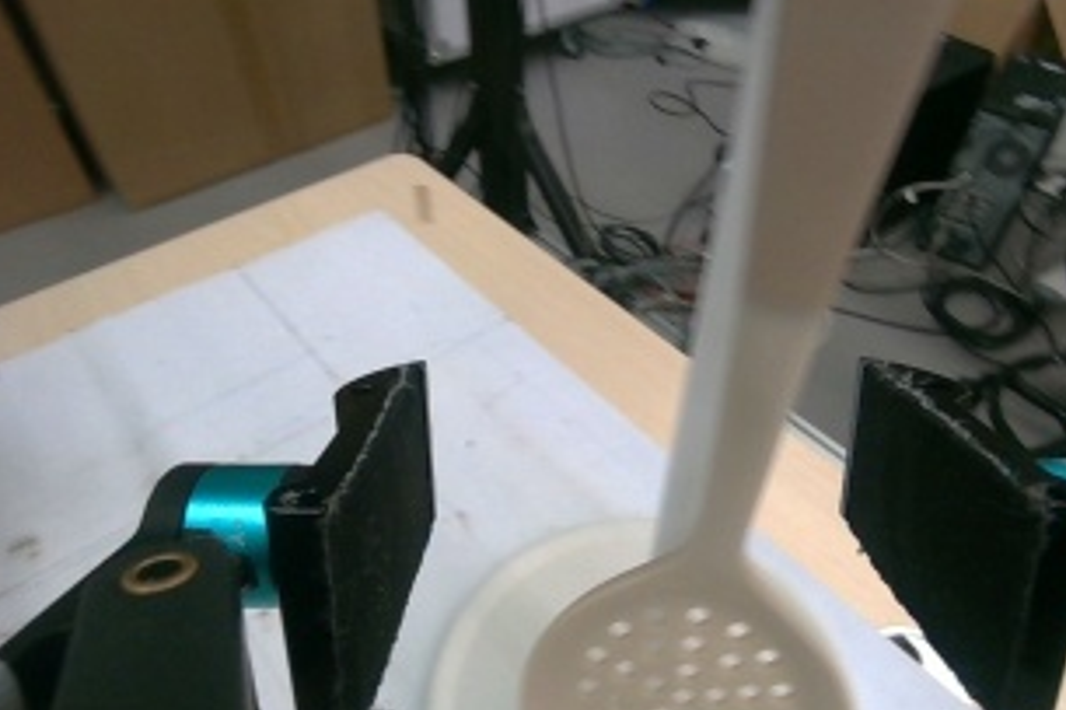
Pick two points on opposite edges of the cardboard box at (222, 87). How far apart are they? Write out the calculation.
True size: about 74.4 cm
Opposite edges: (64, 87), (386, 87)
Size in the image = 386 - 64 = 322 px
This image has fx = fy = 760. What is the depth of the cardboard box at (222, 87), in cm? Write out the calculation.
Depth = focal length * true size / size in the image = 760 * 74.4 / 322 = 175.6 cm
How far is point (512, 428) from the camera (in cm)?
50.0
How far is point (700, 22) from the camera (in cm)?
258.0
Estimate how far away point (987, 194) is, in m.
1.549
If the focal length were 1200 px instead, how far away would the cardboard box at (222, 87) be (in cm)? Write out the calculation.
Depth = focal length * true size / size in the image = 1200 * 74.4 / 322 = 277.3 cm
